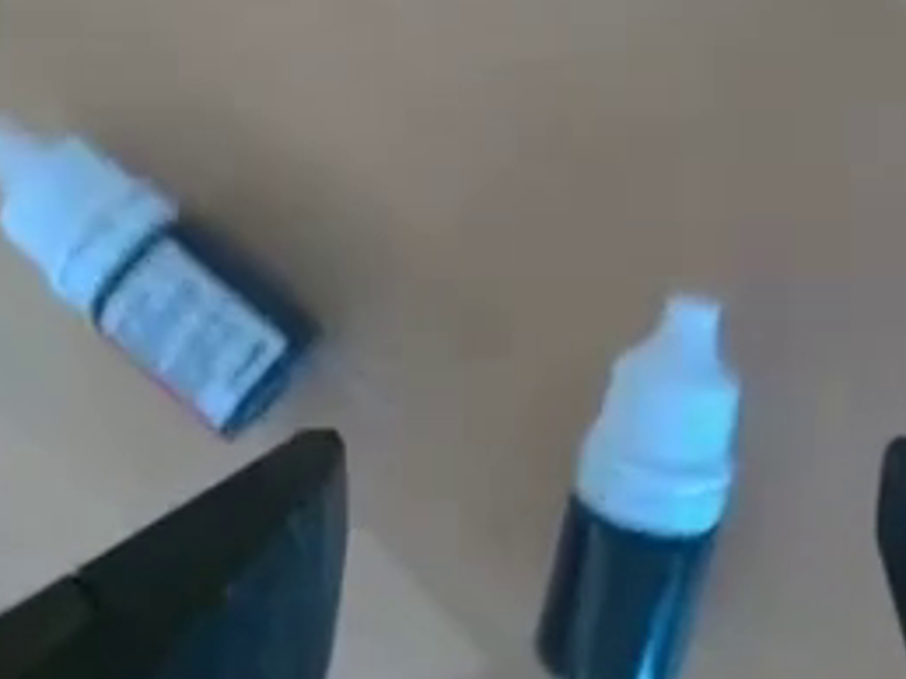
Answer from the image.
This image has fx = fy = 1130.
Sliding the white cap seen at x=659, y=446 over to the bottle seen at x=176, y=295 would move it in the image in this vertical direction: up.
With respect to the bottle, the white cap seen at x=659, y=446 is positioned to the right in the frame.
